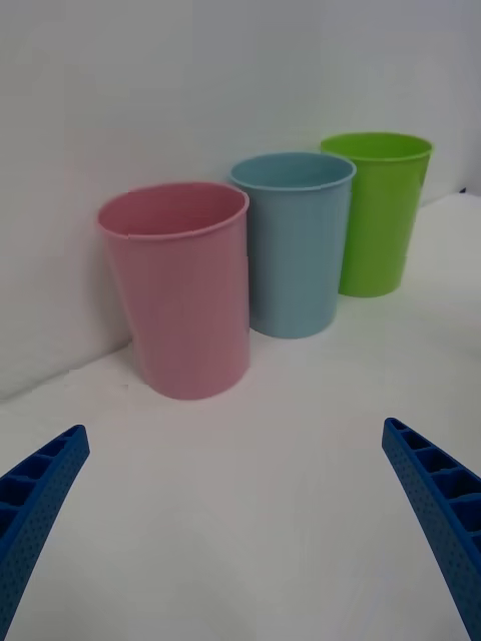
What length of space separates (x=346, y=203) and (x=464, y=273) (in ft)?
1.115

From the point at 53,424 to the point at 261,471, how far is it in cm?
26.1

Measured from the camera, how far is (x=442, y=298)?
0.633 meters

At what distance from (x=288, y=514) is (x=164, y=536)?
4.50 inches

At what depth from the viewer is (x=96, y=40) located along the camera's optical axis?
15.33 inches

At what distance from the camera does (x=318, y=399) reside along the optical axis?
48.1 cm

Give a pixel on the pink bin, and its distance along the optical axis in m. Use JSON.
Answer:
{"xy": [184, 285], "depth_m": 0.394}

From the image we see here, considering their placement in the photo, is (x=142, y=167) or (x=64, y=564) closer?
(x=64, y=564)

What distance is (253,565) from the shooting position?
0.329 m

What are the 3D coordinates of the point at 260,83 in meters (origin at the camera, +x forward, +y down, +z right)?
(0.517, -0.316, 0.028)

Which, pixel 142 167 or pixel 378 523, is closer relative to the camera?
pixel 378 523

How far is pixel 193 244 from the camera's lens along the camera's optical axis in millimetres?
368

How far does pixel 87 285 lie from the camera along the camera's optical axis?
0.507m

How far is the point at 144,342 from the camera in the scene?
1.489ft

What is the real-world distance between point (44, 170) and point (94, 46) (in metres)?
0.133

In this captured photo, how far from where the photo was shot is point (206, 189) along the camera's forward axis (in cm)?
48.1

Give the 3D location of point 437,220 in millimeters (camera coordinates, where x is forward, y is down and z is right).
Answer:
(875, -228, 444)

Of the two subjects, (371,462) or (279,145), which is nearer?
(371,462)
